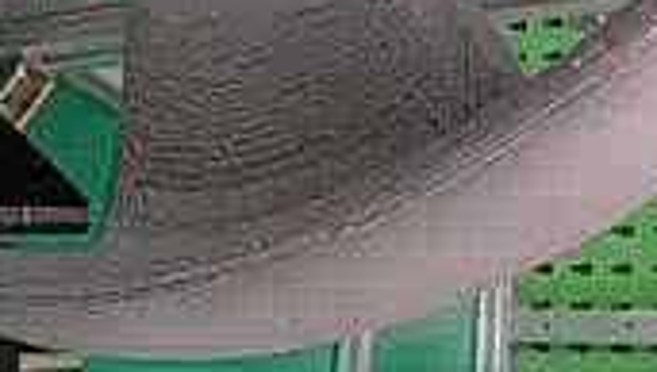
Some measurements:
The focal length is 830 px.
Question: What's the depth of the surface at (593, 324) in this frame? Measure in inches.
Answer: 38.5 inches

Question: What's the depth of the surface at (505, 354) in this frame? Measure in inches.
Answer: 38.5 inches

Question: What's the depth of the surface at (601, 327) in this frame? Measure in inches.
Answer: 38.3 inches

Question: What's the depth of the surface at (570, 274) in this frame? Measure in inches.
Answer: 39.9 inches

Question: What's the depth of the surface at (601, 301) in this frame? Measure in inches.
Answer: 38.9 inches

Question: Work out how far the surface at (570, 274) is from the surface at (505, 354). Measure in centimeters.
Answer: 13.5 centimeters

